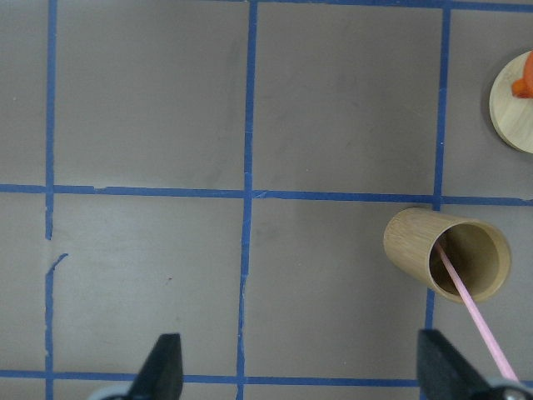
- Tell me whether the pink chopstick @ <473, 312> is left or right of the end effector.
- Right
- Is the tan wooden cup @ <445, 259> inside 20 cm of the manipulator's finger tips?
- Nope
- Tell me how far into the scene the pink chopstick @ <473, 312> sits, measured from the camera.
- 34.9 cm
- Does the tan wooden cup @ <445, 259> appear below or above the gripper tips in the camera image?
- Above
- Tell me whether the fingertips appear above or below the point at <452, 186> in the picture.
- Below
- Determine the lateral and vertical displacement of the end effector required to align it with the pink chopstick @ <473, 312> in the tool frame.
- Right 17.3 cm / down 6.4 cm
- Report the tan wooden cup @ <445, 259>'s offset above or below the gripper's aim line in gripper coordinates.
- Down 3.1 cm
